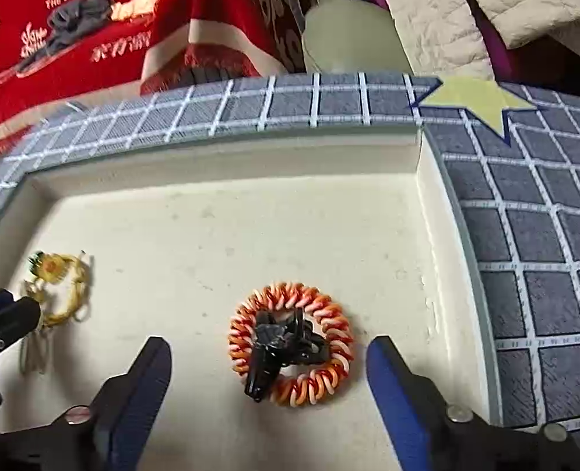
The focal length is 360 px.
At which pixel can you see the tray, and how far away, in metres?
[446, 216], 0.159 metres

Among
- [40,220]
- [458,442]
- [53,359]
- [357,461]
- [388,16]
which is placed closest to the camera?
[458,442]

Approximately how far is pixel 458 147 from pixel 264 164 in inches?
5.30

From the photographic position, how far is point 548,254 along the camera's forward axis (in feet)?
0.540

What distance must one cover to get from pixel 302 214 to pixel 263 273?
42mm

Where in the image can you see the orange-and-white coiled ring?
[338, 330]

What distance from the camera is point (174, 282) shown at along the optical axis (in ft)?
0.598

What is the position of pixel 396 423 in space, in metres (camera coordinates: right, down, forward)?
(0.029, 0.049, 0.083)

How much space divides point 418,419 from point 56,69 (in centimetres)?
120.9

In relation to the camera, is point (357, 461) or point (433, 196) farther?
point (433, 196)

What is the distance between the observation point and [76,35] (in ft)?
3.031

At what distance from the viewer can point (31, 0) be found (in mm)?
1072

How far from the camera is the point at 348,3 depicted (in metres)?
0.598

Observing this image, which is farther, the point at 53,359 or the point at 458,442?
the point at 53,359

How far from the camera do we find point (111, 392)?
0.254 ft

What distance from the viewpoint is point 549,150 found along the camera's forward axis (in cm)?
21.6

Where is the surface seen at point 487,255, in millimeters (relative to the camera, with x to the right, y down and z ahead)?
(105, 10, 170)

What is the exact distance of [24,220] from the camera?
223 mm

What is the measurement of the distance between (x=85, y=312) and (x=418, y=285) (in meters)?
0.179
